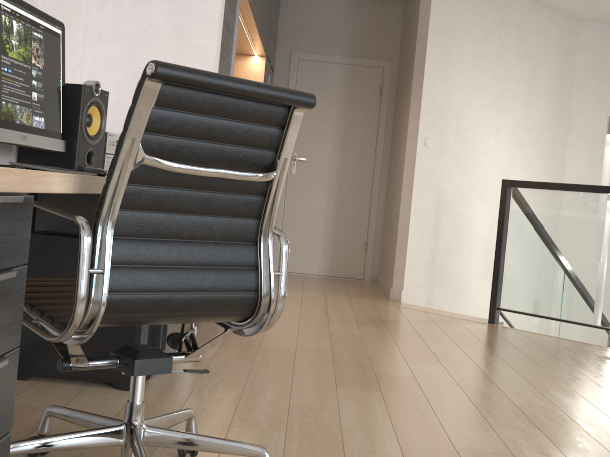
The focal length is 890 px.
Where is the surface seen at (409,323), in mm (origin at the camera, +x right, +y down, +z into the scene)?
(679, 613, 5791)

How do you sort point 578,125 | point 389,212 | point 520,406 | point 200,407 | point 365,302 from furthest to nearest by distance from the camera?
point 578,125 → point 389,212 → point 365,302 → point 520,406 → point 200,407

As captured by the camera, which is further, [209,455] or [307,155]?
[307,155]

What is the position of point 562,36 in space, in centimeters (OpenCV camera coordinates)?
(241, -180, 831)

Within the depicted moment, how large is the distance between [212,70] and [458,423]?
1880mm

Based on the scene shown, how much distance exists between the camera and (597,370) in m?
4.65

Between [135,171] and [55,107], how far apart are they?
4.40 ft

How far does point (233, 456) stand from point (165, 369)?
53 cm

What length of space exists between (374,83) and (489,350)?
4142mm

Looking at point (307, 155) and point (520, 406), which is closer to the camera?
point (520, 406)

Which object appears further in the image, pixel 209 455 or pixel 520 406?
pixel 520 406

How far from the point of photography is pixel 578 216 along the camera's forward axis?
19.0 ft

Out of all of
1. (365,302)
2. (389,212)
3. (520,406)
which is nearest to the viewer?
(520,406)

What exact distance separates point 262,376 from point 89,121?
1.24m

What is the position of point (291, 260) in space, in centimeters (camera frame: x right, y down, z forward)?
(-13, 30, 860)

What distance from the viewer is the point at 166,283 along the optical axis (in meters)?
1.97

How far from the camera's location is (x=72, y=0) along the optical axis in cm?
375

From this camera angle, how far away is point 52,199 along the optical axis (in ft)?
11.1

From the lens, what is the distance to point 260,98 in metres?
1.96

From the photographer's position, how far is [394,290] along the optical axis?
7.05 metres

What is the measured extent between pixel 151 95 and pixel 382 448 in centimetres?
146

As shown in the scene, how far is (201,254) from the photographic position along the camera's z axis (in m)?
2.04

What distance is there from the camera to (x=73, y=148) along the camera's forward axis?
10.5ft
